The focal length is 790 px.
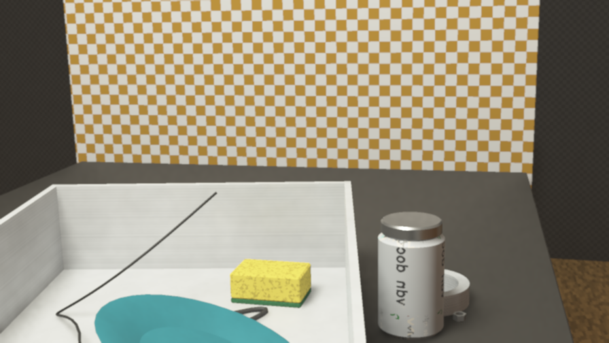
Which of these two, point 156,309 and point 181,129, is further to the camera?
point 181,129

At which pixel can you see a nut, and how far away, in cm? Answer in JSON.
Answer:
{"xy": [459, 316], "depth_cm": 88.6}

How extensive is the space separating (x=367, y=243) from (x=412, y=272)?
35.7 cm

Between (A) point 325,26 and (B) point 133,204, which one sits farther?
(A) point 325,26

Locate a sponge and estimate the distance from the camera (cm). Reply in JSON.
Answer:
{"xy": [270, 283], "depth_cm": 92.8}

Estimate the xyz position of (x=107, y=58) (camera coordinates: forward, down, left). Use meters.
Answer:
(1.759, -0.252, 0.440)

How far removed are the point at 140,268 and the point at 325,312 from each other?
0.30 meters

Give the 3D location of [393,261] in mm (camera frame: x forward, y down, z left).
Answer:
(825, 94, -93)

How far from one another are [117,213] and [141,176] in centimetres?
60.5

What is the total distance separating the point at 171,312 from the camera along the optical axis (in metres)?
0.81

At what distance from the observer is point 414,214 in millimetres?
864

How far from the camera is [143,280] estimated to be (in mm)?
1029

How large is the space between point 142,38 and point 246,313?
98.1cm

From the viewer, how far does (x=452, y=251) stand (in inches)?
44.50

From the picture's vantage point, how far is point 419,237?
0.81 meters

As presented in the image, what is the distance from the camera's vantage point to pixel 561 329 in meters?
0.86

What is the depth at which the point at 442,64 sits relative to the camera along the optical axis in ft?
5.28

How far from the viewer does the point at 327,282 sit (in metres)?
1.01

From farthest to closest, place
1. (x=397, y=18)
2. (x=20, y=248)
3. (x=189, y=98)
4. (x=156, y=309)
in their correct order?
(x=189, y=98) → (x=397, y=18) → (x=20, y=248) → (x=156, y=309)

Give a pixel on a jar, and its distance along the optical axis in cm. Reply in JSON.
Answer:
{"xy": [410, 275], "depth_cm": 82.0}
